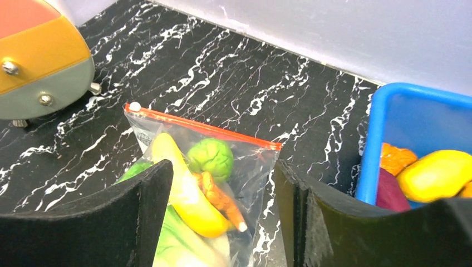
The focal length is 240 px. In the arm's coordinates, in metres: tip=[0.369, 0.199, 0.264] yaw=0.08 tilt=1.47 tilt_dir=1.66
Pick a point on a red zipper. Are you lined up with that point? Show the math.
Red zipper: pixel (271, 144)
Where the gripper would land if lowered vertically: (241, 241)
Error right in the image: about 0.058 m
Error up in the image: about 0.157 m
Image right, in the arm's axes = (cos(yaw), sin(yaw)) = (cos(0.08), sin(0.08)) = (0.997, 0.080)
Image up, in the arm's axes = (-sin(yaw), cos(yaw)) = (-0.080, 0.997)
Move = error right * image right + error up * image up = 0.058 * (0.997, 0.080) + 0.157 * (-0.080, 0.997) = (0.045, 0.161) m
Goal = tip + move = (0.369, 0.199) + (0.045, 0.161) = (0.414, 0.360) m
Distance to move = sqrt(0.045^2 + 0.161^2) = 0.167 m
Lined up (within 0.02 m)? 0.167 >= 0.02, so no
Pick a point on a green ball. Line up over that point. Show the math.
Green ball: pixel (210, 154)
Where the gripper would land if lowered vertically: (241, 241)
Error right in the image: about -0.034 m
Error up in the image: about 0.091 m
Image right, in the arm's axes = (cos(yaw), sin(yaw)) = (cos(0.08), sin(0.08)) = (0.997, 0.080)
Image up, in the arm's axes = (-sin(yaw), cos(yaw)) = (-0.080, 0.997)
Move = error right * image right + error up * image up = -0.034 * (0.997, 0.080) + 0.091 * (-0.080, 0.997) = (-0.041, 0.088) m
Goal = tip + move = (0.369, 0.199) + (-0.041, 0.088) = (0.328, 0.287) m
Distance to move = sqrt((-0.041)^2 + 0.088^2) = 0.097 m
Lined up already (within 0.02 m)? 0.097 >= 0.02, so no
